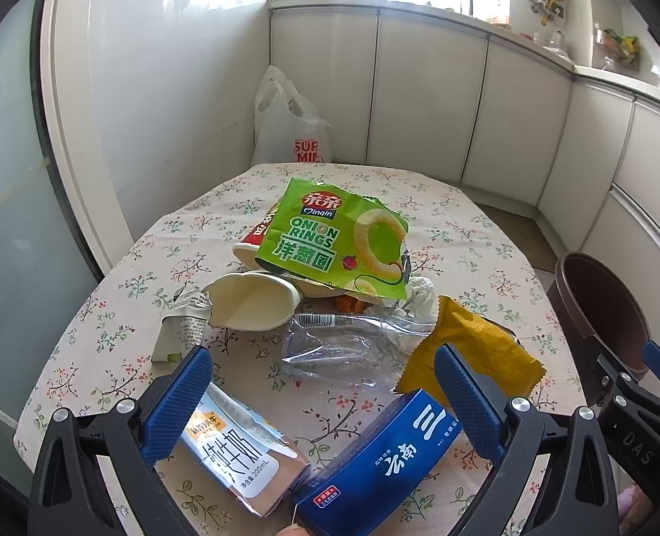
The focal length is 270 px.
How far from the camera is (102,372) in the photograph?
0.19 meters

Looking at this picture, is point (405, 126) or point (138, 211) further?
point (405, 126)

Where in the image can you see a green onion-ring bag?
[333, 241]

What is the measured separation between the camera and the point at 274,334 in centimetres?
24.8

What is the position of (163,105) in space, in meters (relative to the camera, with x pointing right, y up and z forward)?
(-0.364, 0.363, 0.439)

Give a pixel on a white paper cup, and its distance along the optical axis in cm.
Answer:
(254, 300), 20.1 cm

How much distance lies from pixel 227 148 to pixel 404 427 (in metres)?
0.85

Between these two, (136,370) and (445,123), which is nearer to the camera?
(136,370)

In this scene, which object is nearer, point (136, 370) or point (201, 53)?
point (136, 370)

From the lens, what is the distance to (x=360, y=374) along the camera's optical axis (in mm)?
202

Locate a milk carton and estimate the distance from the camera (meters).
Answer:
[240, 457], 0.141 meters

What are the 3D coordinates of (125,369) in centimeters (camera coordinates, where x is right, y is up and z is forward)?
(-19.8, -9.8, 19.6)

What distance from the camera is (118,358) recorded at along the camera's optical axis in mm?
203

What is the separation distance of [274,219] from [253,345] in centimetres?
11.6

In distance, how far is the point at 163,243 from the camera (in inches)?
13.44

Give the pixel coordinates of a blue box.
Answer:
(382, 457)

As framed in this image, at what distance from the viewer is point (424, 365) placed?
0.580 feet

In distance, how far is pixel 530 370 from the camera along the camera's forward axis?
16.6 cm

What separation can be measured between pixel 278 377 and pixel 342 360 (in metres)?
0.07

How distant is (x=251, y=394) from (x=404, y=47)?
3.504ft

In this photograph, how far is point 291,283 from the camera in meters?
0.22

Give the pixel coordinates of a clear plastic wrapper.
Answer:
(351, 351)
